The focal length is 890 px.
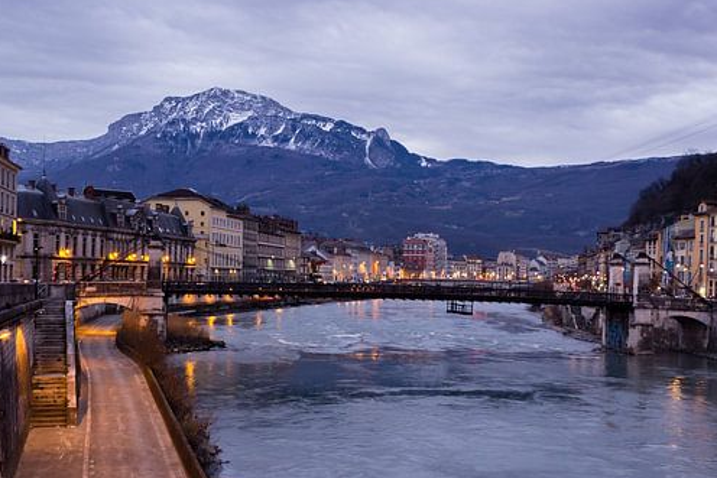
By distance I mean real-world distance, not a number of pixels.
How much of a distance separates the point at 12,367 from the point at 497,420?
24080mm

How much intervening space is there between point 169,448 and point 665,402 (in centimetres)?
3133

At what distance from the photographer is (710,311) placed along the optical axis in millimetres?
76766

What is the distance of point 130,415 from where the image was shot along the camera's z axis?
32.8m

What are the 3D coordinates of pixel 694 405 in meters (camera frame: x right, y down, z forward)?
(18.35, 9.08, 47.74)

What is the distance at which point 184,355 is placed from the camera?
6783 centimetres

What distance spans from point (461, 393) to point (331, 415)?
38.0ft

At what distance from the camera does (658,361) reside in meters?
71.6

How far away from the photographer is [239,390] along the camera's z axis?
50772 millimetres

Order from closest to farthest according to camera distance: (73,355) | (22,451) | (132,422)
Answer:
(22,451)
(132,422)
(73,355)

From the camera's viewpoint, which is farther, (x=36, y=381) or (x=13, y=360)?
(x=36, y=381)

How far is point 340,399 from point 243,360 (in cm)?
1905

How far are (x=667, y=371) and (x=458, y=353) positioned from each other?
1890cm

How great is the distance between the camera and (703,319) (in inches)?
3035

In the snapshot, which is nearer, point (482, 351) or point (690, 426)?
point (690, 426)

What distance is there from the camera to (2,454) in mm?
21352

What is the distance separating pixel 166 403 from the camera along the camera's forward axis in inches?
1330

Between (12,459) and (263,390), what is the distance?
27.8m

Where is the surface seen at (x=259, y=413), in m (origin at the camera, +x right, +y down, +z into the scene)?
(-4.81, 8.54, 43.47)

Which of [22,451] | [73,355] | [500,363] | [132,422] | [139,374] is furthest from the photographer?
[500,363]

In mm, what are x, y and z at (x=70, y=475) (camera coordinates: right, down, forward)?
(-7746, 6389, 24169)

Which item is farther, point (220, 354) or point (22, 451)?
point (220, 354)

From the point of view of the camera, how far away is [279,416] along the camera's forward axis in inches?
1681
